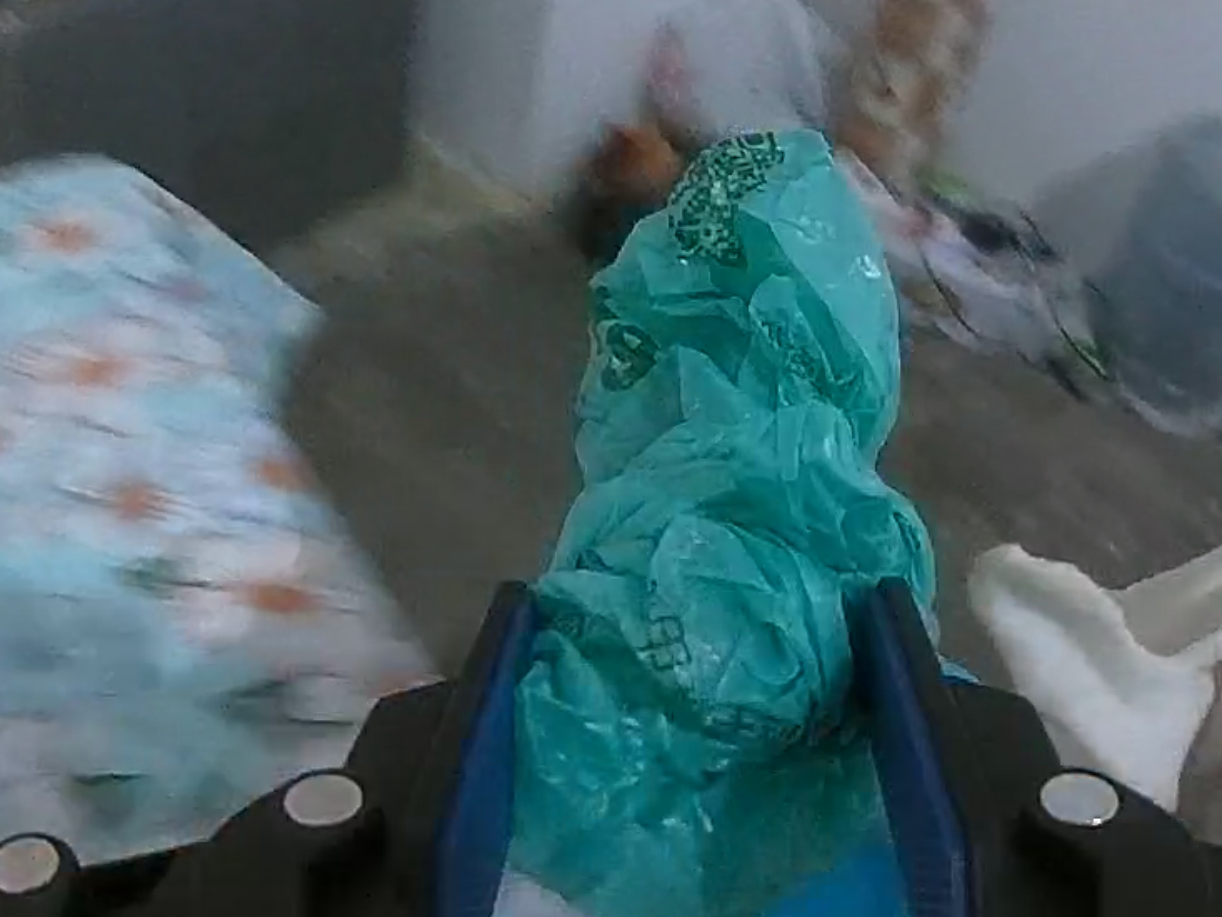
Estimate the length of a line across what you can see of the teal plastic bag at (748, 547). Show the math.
Physical size: about 4.5 cm
Opposite edges: (568, 513), (932, 582)
Size in pixels = sqrt((932 - 568)^2 + (582 - 513)^2) = 370 px
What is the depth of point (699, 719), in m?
0.106
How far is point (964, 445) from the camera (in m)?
1.209
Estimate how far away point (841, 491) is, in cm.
11.8
